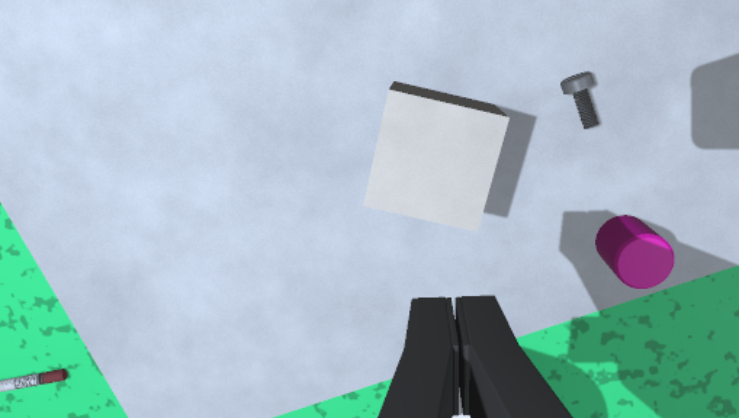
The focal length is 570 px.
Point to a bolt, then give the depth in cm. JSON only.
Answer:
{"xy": [581, 96], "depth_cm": 27.2}

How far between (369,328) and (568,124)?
15.7cm

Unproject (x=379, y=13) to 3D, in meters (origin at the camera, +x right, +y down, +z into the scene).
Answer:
(0.005, -0.096, 0.280)

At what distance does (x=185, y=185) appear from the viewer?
31.4 centimetres

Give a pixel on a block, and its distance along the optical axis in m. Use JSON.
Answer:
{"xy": [436, 156], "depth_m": 0.244}

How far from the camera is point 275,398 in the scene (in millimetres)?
348

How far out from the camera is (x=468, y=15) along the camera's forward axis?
10.87 inches

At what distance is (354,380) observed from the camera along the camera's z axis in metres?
0.34

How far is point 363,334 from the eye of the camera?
1.085ft

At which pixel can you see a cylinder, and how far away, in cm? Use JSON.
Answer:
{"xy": [635, 251], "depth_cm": 26.8}

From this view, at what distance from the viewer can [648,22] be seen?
27.0cm

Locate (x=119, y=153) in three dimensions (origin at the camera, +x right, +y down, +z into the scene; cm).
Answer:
(-13.4, -3.0, 31.2)

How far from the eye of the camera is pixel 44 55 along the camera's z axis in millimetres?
300

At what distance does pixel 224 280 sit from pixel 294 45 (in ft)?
0.45

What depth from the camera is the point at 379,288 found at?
0.32 meters

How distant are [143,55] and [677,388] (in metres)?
0.35
